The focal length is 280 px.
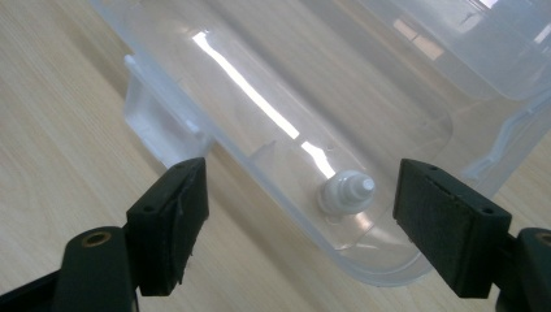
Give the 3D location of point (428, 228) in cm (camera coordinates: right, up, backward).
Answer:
(4.6, -2.2, -8.5)

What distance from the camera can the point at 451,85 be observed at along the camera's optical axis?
272 mm

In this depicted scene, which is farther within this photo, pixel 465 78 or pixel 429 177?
pixel 465 78

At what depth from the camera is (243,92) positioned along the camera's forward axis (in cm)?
26.3

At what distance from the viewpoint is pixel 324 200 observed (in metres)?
0.243

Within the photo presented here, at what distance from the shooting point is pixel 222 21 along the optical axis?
279 millimetres

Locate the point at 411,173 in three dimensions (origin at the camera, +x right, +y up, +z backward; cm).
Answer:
(4.5, -0.6, -9.3)

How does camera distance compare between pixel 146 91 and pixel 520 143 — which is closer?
pixel 146 91

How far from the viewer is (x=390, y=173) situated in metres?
0.251

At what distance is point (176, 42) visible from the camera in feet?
0.893

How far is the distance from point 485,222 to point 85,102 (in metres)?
0.301

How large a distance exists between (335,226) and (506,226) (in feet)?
0.584

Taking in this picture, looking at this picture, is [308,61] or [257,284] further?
[308,61]

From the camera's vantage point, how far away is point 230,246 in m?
0.233

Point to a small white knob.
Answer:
[348, 190]

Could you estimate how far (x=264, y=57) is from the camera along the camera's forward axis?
0.272 metres

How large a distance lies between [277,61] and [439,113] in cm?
16.2

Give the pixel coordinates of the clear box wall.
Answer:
(273, 98)

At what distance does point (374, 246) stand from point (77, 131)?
278 millimetres
